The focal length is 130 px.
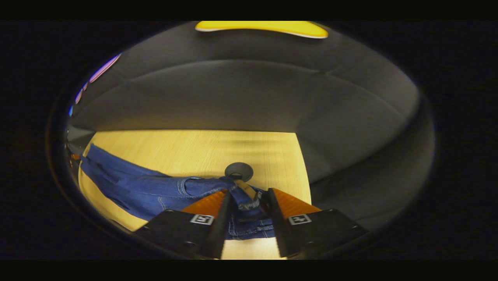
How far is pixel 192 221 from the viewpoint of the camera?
2.41 inches

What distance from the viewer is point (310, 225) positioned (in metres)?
0.06

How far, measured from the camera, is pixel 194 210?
0.08m

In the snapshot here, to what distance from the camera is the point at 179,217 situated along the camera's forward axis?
2.41 inches

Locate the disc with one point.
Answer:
(238,171)

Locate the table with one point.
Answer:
(175, 149)

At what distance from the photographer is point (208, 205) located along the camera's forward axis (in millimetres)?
96

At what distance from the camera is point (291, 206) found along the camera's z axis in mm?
90

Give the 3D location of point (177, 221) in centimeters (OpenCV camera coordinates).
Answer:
(-4.8, 5.9, 5.7)

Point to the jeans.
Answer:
[147,192]

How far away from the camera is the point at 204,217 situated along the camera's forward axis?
0.07 m

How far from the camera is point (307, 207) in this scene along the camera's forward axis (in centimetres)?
8.4

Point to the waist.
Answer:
[245, 196]
